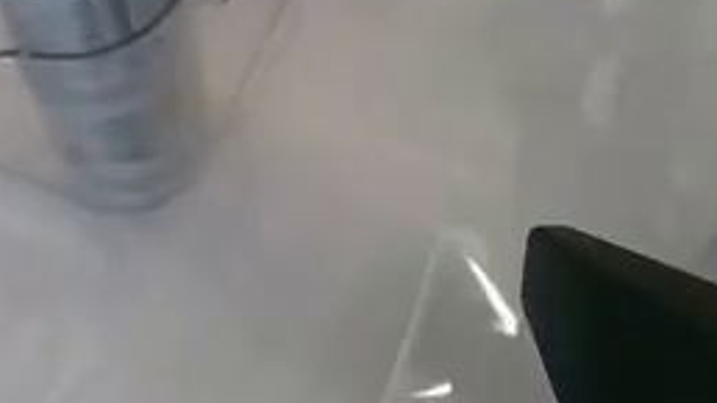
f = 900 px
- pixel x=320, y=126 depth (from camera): 325 millimeters
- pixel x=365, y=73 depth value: 337 millimeters
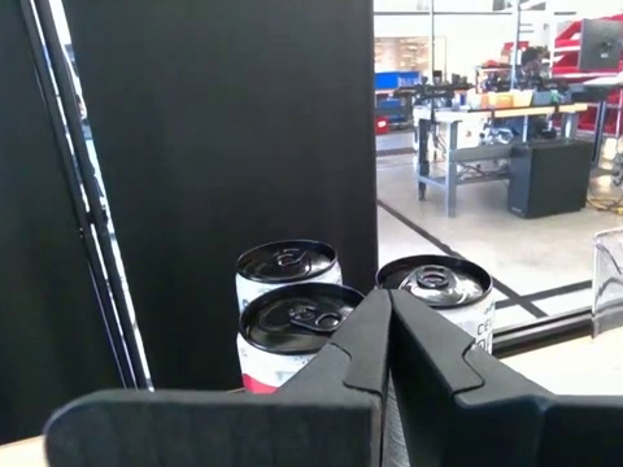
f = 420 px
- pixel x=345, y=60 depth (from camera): 777 millimeters
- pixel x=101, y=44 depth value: 653 millimeters
